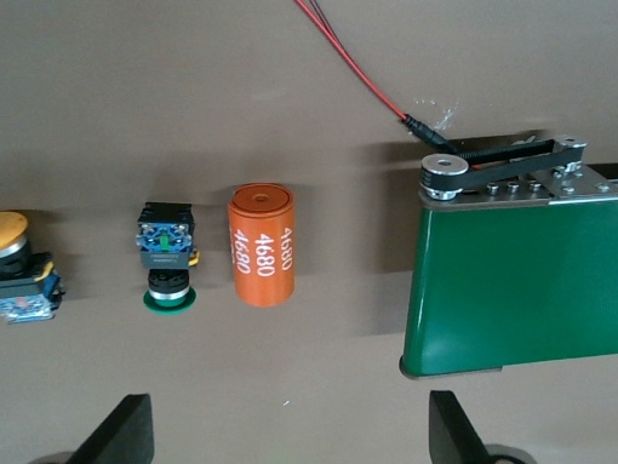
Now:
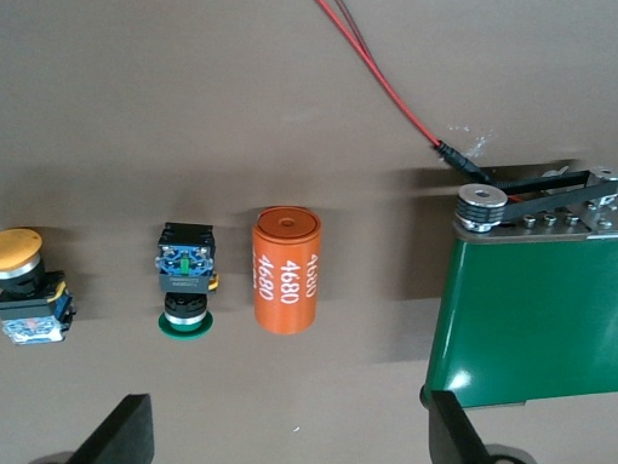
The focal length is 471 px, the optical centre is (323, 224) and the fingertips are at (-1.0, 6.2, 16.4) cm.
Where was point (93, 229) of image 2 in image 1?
[76, 211]
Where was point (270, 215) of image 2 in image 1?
[245, 191]
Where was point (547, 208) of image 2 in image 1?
[510, 176]
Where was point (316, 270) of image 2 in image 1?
[291, 243]
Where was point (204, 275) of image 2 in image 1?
[183, 251]
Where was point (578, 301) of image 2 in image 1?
[547, 266]
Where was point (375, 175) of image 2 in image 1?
[346, 150]
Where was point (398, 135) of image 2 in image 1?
[365, 110]
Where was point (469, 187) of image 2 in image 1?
[432, 157]
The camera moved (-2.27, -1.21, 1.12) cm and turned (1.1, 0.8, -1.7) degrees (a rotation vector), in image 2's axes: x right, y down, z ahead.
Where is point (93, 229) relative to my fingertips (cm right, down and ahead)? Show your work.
Match in image 1: (76, 211)
Lens distortion: small
With the camera's turn undone = (76, 211) rotated by (-1.1, -0.8, 1.7) degrees = (68, 213)
Disparity in x = 68 - 93 = -25 px
Pixels from centre = 68 - 323 = -255 px
Depth = (focal length * move right - pixels from centre * move ahead) / disparity = (471 * (-2.27) - (-255) * 1.12) / (-25) = (-1069.17 - (-285.6)) / (-25) = -783.57 / (-25) = 31.3 cm
Right of the camera = (x - centre x) * depth / focal length = (93 - 323) * 31.3 / 471 = -15.3 cm
Down from the camera = (y - centre y) * depth / focal length = (229 - 224) * 31.3 / 471 = 0.3 cm
Offset = (right, down, depth) - fingertips = (-15.3, 0.3, 31.3) - (-1.0, 6.2, 16.4) = (-14.3, -5.9, 14.9) cm
Would closing now pinch that exact spot? no
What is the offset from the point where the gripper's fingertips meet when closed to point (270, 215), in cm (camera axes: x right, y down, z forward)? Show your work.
Match in image 1: (245, 191)
Lens distortion: small
With the camera's turn undone = (245, 191) rotated by (-1.1, -0.8, 1.7) degrees = (239, 198)
Disparity in x = 239 - 270 = -31 px
Pixels from centre = 239 - 323 = -84 px
Depth = (focal length * move right - pixels from centre * move ahead) / disparity = (471 * (-2.27) - (-84) * 1.12) / (-31) = (-1069.17 - (-94.08)) / (-31) = -975.09 / (-31) = 31.5 cm
Right of the camera = (x - centre x) * depth / focal length = (270 - 323) * 31.5 / 471 = -3.5 cm
Down from the camera = (y - centre y) * depth / focal length = (215 - 224) * 31.5 / 471 = -0.6 cm
Offset = (right, down, depth) - fingertips = (-3.5, -0.6, 31.5) - (-1.0, 6.2, 16.4) = (-2.5, -6.8, 15.1) cm
Would closing now pinch that exact spot? no
